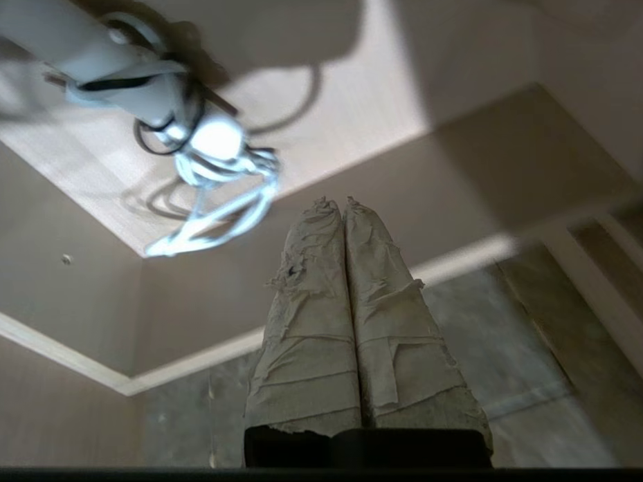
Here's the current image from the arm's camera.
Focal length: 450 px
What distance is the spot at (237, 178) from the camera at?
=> 33cm
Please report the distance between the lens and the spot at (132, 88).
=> 24cm
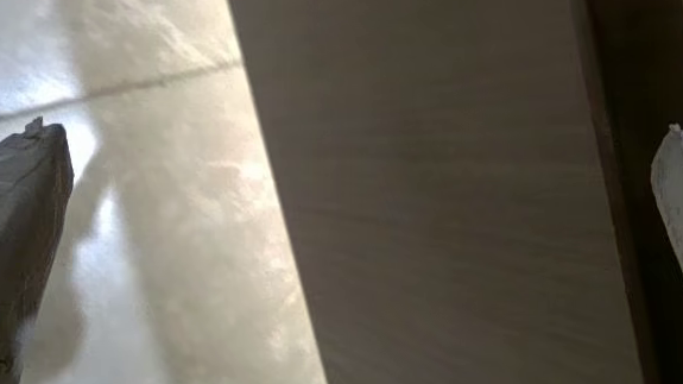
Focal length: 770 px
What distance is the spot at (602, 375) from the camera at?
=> 22cm
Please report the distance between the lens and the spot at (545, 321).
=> 24cm
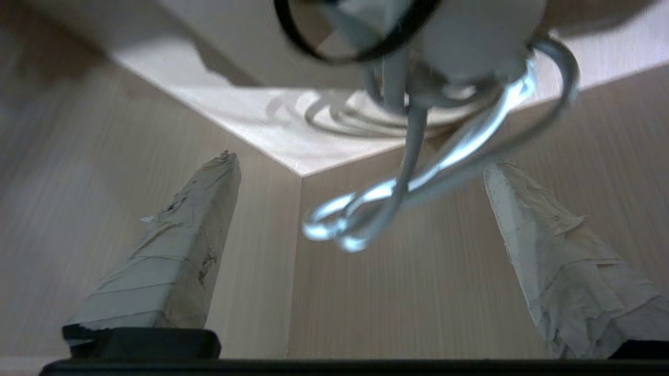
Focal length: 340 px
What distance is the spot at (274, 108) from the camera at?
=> 17cm
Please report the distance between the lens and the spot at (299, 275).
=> 22cm
